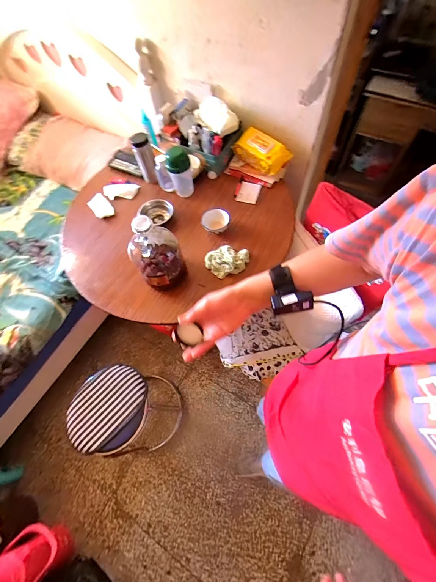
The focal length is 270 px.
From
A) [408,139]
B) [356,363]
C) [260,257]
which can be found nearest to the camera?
[356,363]

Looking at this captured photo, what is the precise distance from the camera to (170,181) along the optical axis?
105.6cm

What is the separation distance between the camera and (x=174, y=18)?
0.900 meters

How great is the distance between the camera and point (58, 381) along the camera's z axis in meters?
1.491

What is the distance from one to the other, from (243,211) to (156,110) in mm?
630

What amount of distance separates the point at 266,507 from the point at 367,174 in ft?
8.086

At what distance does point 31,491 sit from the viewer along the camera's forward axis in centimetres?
124.5

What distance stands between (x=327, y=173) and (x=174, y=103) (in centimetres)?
178.5

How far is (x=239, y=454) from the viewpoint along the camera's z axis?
130.6 centimetres

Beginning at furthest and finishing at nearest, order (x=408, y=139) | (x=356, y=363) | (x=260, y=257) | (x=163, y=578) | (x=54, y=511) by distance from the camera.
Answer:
(x=408, y=139) → (x=54, y=511) → (x=163, y=578) → (x=260, y=257) → (x=356, y=363)

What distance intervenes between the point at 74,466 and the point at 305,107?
1.897 m

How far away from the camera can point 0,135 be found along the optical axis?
144.6 centimetres

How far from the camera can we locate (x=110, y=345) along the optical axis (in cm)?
159.0

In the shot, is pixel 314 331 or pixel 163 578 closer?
pixel 314 331

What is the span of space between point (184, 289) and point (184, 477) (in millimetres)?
1005

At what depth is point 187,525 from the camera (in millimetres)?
1199

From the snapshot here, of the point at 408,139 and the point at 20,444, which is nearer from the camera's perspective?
the point at 20,444

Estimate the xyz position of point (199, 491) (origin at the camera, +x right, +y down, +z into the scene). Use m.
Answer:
(-0.085, 0.948, 1.258)

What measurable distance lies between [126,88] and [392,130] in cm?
185.5

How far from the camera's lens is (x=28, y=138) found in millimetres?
1489

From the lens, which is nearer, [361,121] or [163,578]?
[163,578]

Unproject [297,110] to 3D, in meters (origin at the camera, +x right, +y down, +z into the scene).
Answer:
(0.292, -0.662, 0.979)

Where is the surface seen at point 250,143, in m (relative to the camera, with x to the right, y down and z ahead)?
(0.123, -0.566, 1.021)
